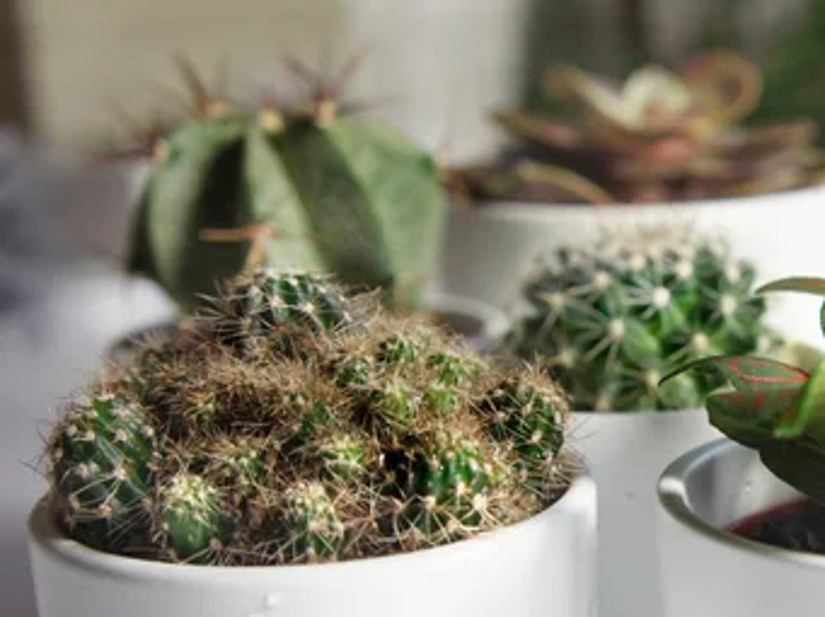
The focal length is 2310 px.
How long would the spiny cactus near (303, 436) be if I held it up to a ruler?
A: 0.08 meters
B: 0.30 meters
C: 0.15 meters
A
Figure out whether the round white pot near (743, 221) or the spiny cactus near (303, 436) is nearer the camera.
A: the round white pot
B: the spiny cactus
B
